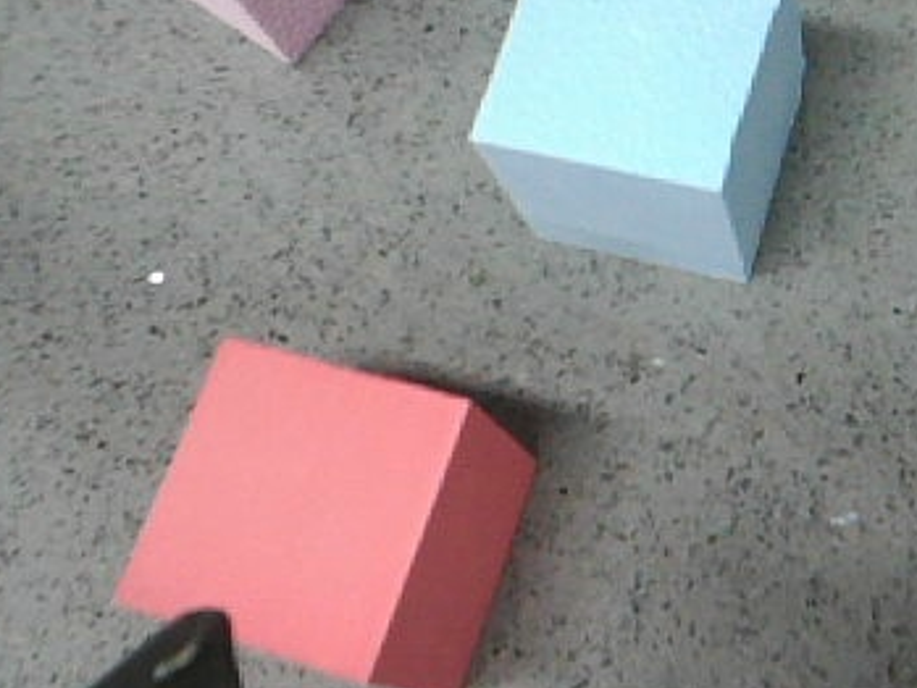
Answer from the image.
Please work out how wide the block at pixel (337, 505) is. Give it in metres.

0.08

